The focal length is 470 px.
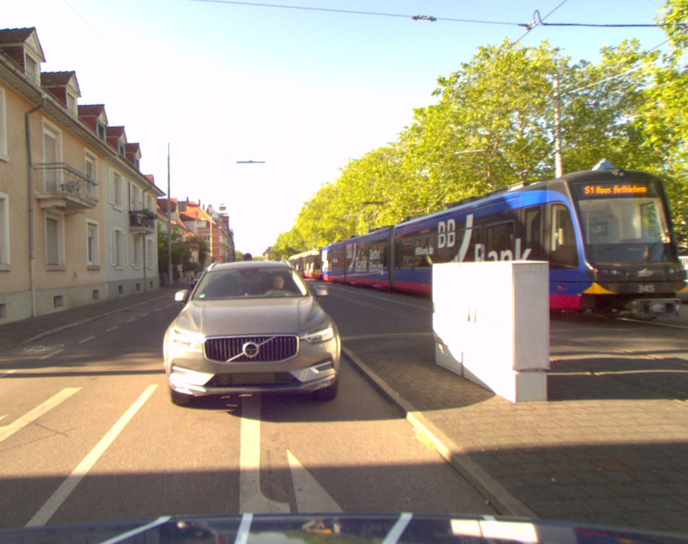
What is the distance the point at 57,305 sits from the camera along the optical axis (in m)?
15.8

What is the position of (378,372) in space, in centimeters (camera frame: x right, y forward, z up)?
(41, 705, -146)

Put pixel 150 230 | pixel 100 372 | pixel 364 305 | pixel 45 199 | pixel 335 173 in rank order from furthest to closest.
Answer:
1. pixel 335 173
2. pixel 150 230
3. pixel 364 305
4. pixel 45 199
5. pixel 100 372

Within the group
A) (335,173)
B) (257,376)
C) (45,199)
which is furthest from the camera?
(335,173)

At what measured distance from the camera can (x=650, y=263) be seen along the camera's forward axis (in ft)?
34.1

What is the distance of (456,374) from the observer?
6469 mm

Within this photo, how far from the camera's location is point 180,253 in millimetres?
37848

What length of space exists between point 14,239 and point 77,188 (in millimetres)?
3433

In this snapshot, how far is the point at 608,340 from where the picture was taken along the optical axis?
10.1m

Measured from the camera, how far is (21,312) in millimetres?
12811

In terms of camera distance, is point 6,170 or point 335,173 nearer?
point 6,170

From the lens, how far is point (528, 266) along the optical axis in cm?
1253

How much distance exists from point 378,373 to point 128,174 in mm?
23934

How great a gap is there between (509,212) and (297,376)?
10.1 metres

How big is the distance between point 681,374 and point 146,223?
25552 mm

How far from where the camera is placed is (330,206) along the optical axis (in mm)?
75133

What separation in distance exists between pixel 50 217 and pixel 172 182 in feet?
77.0

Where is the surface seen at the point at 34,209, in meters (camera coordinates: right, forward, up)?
(-10.34, 13.94, 2.11)

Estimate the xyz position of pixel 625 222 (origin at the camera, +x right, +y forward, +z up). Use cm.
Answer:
(653, 1305, 117)

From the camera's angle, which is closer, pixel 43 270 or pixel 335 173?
pixel 43 270

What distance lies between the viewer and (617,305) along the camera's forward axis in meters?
11.3

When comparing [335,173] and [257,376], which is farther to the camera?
[335,173]

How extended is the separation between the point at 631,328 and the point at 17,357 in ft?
43.2
